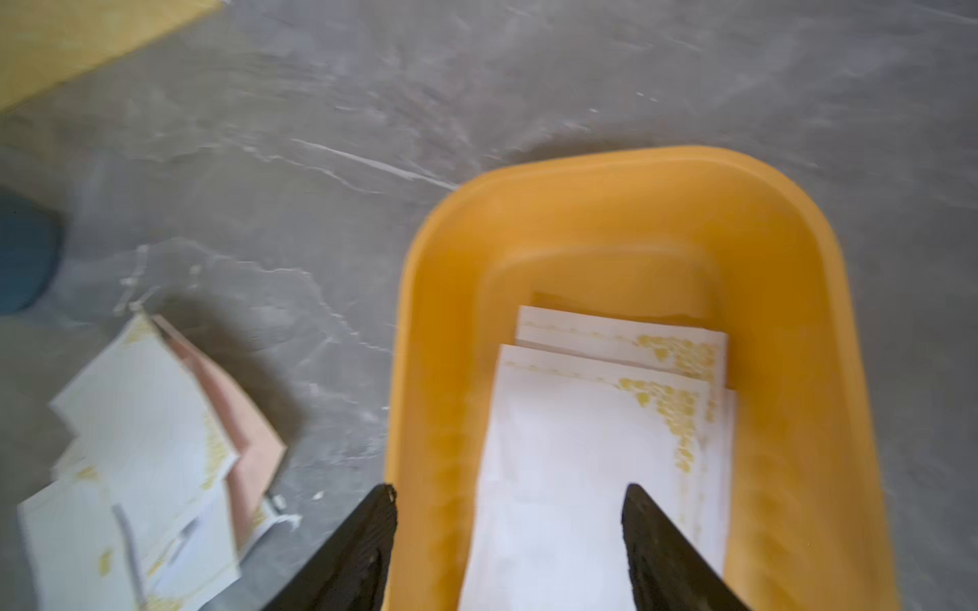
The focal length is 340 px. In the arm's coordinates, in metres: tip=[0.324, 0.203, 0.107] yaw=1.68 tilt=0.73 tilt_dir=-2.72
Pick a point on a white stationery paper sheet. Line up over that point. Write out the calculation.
White stationery paper sheet: pixel (592, 427)
Going straight down, the gripper lands at: (547, 451)
Gap right in the picture ≈ 0.023 m
Gap up in the picture ≈ 0.012 m
Picture right, in the arm's axes = (cos(yaw), sin(yaw)) = (cos(1.68), sin(1.68)) = (-0.109, 0.994)
Picture up, in the arm's axes = (-sin(yaw), cos(yaw)) = (-0.994, -0.109)
Move = gap right × picture right + gap up × picture up = 0.023 × (-0.109, 0.994) + 0.012 × (-0.994, -0.109) = (-0.014, 0.022) m
Target = tip + move = (0.324, 0.203) + (-0.014, 0.022) = (0.310, 0.225) m
Distance to move = √((-0.014)² + 0.022²) = 0.026 m
Lined up before the move (within 0.02 m)? 0.026 ≥ 0.02, so no
